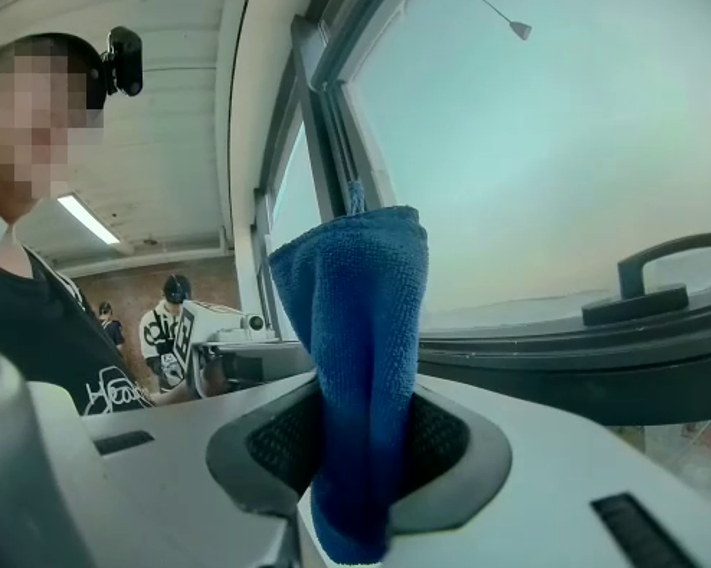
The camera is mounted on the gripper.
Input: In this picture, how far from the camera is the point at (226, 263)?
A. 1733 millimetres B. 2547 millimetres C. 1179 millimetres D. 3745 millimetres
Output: D.
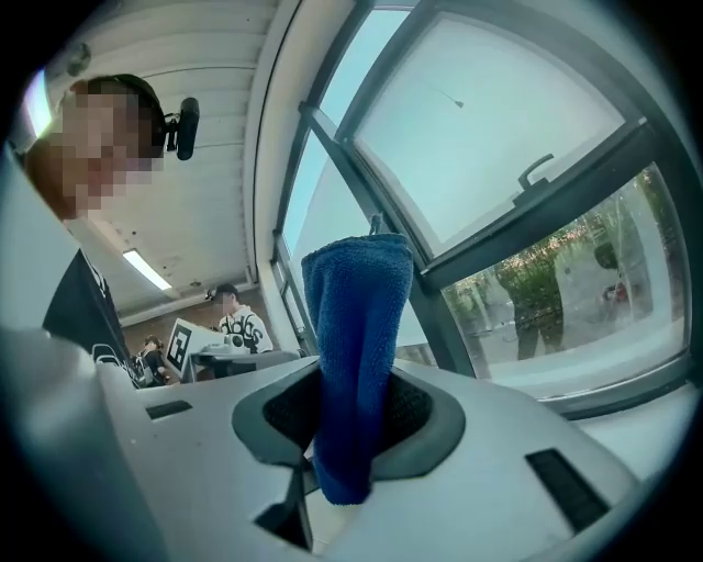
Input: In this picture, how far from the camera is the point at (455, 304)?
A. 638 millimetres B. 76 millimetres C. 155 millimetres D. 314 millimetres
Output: A.
